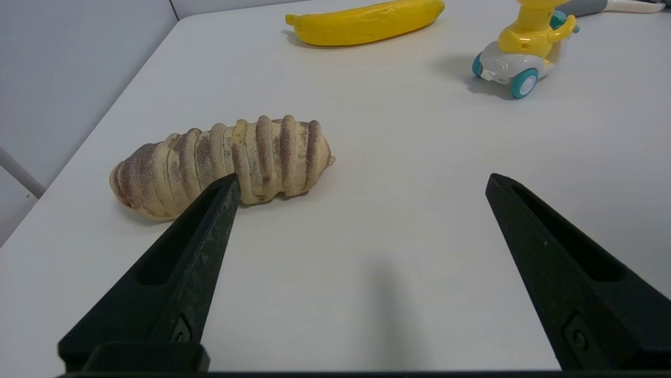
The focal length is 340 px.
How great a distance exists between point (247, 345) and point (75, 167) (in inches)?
9.78

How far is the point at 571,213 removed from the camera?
0.210m

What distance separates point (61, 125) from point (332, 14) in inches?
11.97

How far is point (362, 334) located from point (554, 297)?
0.107 metres

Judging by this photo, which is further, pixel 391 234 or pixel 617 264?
pixel 391 234

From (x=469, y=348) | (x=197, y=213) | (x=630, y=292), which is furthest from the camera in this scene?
(x=469, y=348)

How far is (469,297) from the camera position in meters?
0.180

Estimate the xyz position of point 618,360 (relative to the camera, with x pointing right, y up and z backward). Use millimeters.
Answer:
(56, -33, -66)

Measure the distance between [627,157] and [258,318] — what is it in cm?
27.2

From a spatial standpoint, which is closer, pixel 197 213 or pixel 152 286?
pixel 152 286

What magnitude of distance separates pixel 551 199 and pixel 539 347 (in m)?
0.101

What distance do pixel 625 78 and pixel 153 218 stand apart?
0.418m

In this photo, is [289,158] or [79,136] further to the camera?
[79,136]

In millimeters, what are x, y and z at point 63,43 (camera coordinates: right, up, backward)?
(-261, 142, -322)

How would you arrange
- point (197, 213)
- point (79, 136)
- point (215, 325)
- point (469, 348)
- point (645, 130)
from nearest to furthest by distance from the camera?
1. point (197, 213)
2. point (469, 348)
3. point (215, 325)
4. point (645, 130)
5. point (79, 136)

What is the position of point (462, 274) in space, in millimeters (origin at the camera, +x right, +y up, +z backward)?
(72, -47, -189)

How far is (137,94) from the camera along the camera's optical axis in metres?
0.389

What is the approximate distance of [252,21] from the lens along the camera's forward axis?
517 mm

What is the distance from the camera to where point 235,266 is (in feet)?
0.688

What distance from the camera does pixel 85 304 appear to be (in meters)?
0.202

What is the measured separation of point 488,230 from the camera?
0.208 meters

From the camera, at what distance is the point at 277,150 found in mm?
227

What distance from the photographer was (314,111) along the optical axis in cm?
32.2
